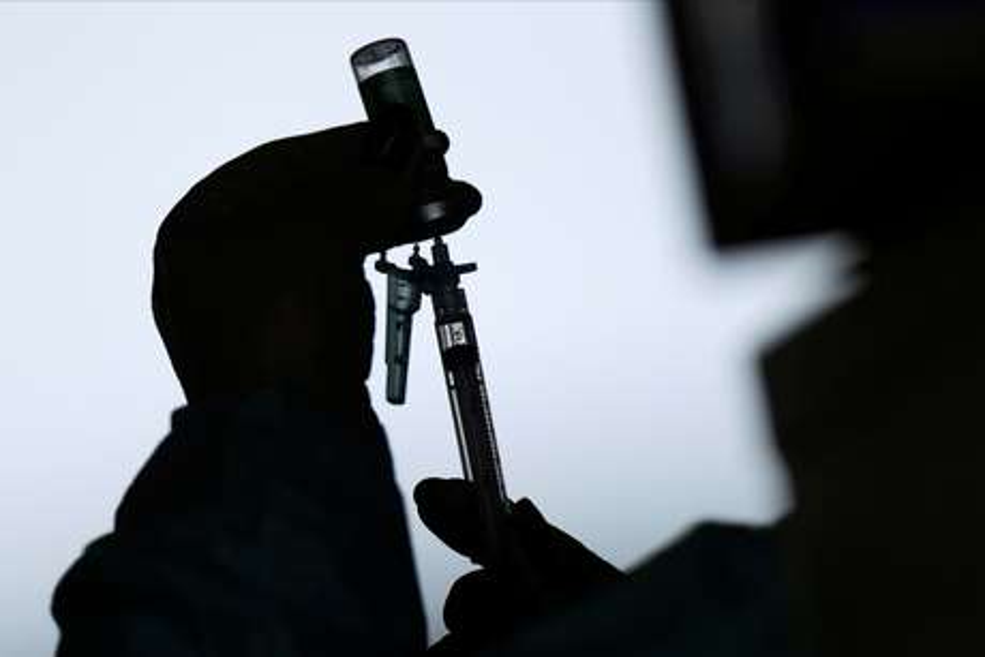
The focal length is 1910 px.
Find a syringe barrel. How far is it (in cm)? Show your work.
Position in the image: (470, 405)
Edge pixels: (448, 289), (497, 542)
Apparent size = √((497 − 448)² + (542 − 289)²) = 258 px
Real size ≈ 7.3 cm
Depth = focal length × real size ÷ apparent size = 1910 × 7.3 ÷ 258 = 54.0 cm
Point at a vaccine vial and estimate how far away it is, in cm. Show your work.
Position in the image: (390, 82)
Edge pixels: (365, 46), (427, 133)
Apparent size = √((427 − 365)² + (133 − 46)²) = 107 px
Real size ≈ 3.1 cm
Depth = focal length × real size ÷ apparent size = 1910 × 3.1 ÷ 107 = 55.3 cm
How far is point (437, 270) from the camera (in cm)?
54.0
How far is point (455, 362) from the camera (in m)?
0.54
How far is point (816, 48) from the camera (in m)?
0.32
